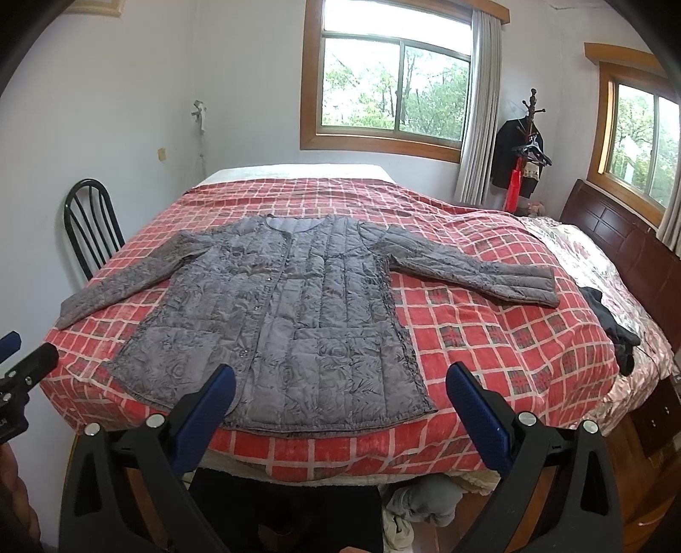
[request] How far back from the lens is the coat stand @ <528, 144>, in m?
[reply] About 1.629 m.
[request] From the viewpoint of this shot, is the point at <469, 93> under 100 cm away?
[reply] no
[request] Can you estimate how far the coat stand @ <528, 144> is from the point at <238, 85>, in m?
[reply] About 2.560 m, straight-line.
